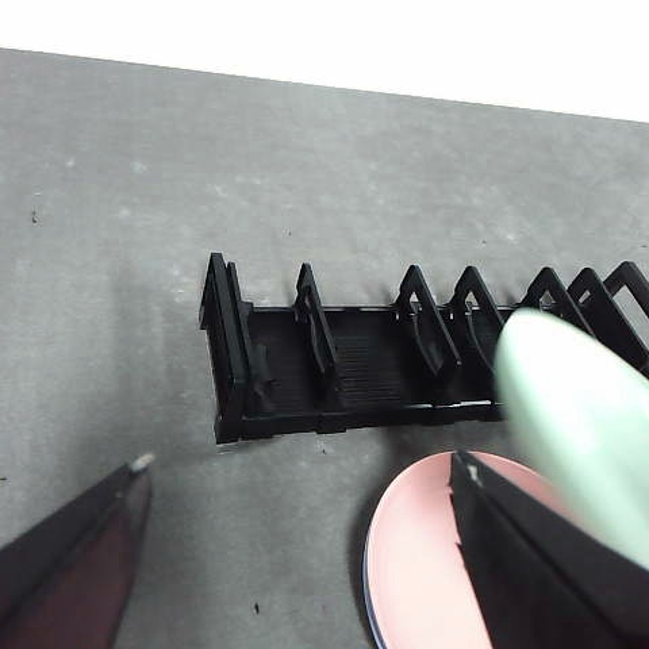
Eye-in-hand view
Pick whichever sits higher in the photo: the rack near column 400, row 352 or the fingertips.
The rack near column 400, row 352.

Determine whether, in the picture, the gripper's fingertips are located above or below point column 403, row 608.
Above.

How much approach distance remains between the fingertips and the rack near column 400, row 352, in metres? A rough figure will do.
0.38m.

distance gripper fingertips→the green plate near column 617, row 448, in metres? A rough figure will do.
0.27m.

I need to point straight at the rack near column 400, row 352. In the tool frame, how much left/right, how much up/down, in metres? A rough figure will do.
Right 0.08m, down 0.14m.

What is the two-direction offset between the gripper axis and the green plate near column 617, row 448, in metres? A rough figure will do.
Right 0.17m, down 0.11m.

